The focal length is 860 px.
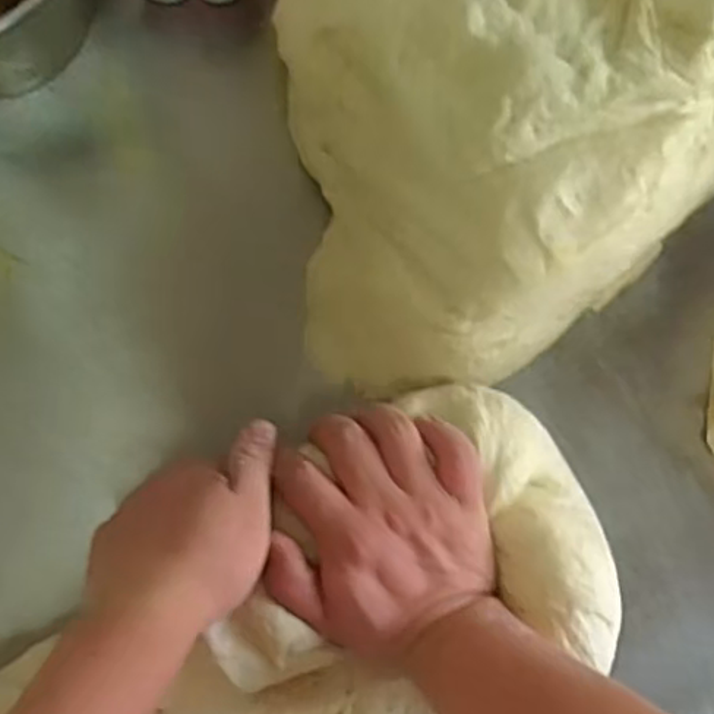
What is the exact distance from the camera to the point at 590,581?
46.5 cm

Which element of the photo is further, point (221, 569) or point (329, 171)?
point (329, 171)

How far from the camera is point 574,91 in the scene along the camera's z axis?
1.543ft

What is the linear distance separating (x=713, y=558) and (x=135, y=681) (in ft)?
1.30

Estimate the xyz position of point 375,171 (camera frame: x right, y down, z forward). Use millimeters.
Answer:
(9, -95, 509)

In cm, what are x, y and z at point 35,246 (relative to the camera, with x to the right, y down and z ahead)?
(-20.5, -6.5, 57.3)

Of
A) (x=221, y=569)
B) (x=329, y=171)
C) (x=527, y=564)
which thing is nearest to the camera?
(x=221, y=569)

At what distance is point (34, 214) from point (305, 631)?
0.32 metres

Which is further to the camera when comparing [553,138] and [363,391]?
[363,391]

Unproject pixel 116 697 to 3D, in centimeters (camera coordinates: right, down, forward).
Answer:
(-10.4, 14.6, 34.6)

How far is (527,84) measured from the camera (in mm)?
470

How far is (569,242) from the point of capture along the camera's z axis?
1.562ft

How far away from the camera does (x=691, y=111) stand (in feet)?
1.66

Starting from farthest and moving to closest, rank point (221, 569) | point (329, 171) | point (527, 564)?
point (329, 171) > point (527, 564) > point (221, 569)

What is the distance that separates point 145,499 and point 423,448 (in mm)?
151

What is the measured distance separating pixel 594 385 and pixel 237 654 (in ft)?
0.96

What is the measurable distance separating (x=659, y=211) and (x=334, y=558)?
27.0 centimetres

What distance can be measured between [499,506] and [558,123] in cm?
19.8

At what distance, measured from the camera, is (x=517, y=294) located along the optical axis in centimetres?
49.1

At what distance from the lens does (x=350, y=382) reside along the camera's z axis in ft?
1.84

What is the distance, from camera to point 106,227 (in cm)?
58.7

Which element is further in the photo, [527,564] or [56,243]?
[56,243]

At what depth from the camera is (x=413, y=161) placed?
19.42 inches
